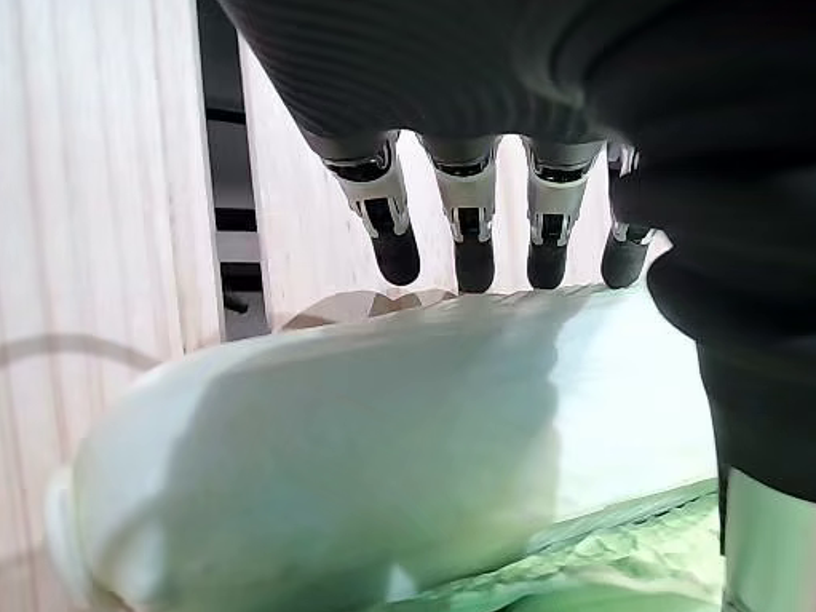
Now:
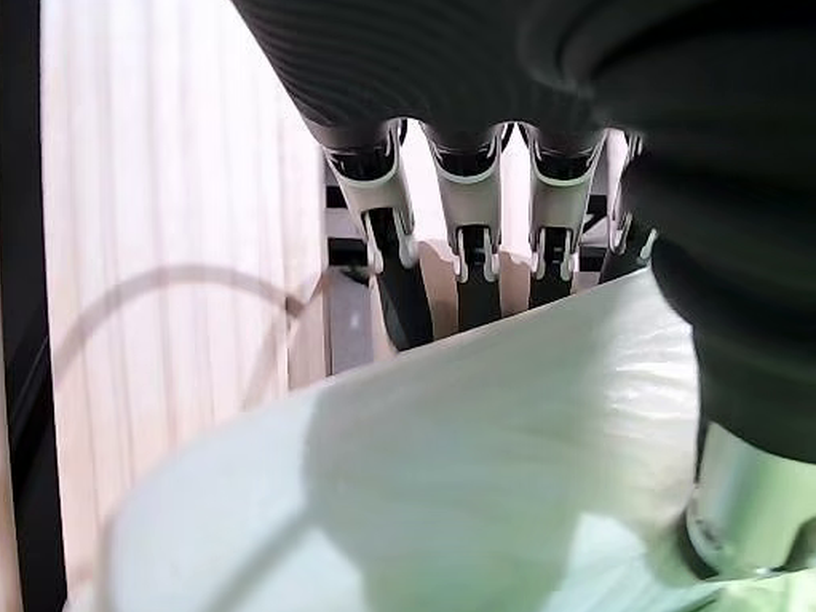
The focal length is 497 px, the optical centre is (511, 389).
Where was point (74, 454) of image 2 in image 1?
out of view
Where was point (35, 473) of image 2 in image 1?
out of view
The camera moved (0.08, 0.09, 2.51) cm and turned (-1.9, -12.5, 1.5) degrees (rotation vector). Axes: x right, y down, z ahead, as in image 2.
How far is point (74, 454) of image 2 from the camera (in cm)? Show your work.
Same point in image 1: out of view, so can't triangulate
Estimated depth ~ 12.5 cm
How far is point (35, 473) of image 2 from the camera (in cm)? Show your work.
Same point in image 1: out of view, so can't triangulate
Estimated depth ~ 12.3 cm
